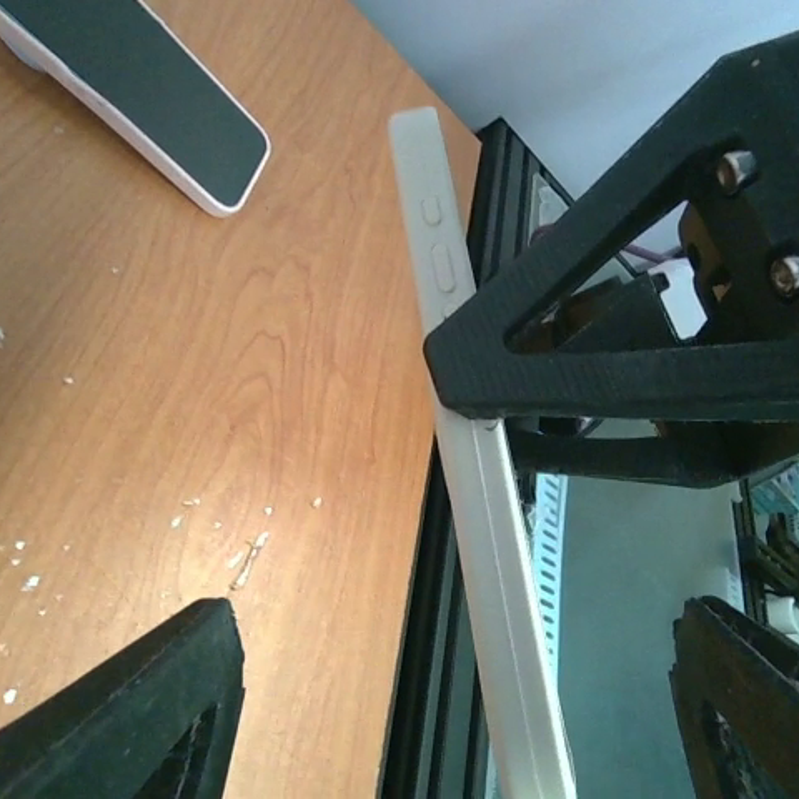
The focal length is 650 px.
fingertip offset to the phone near (115, 57): Left: 174 millimetres, up: 93 millimetres, forward: 300 millimetres
